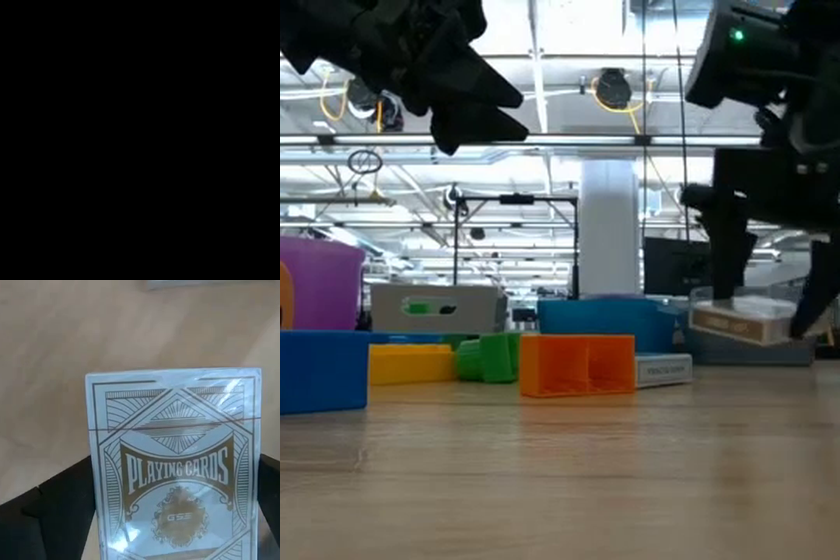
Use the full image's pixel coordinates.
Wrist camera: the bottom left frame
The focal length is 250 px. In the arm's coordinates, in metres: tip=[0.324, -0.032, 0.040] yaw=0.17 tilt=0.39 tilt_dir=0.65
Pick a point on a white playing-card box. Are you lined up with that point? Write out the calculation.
White playing-card box: pixel (174, 467)
Going straight down, the gripper lands at: (175, 464)
Error right in the image ≈ -0.007 m
Error up in the image ≈ 0.004 m
Image right, in the arm's axes = (cos(yaw), sin(yaw)) = (cos(0.17), sin(0.17)) = (0.986, 0.169)
Image up, in the arm's axes = (-sin(yaw), cos(yaw)) = (-0.169, 0.986)
Move = error right × image right + error up × image up = -0.007 × (0.986, 0.169) + 0.004 × (-0.169, 0.986) = (-0.008, 0.003) m
Goal = tip + move = (0.324, -0.032) + (-0.008, 0.003) = (0.316, -0.029) m
Distance to move = √((-0.008)² + 0.003²) = 0.009 m
Lined up (within 0.02 m)? 0.009 < 0.02, so yes
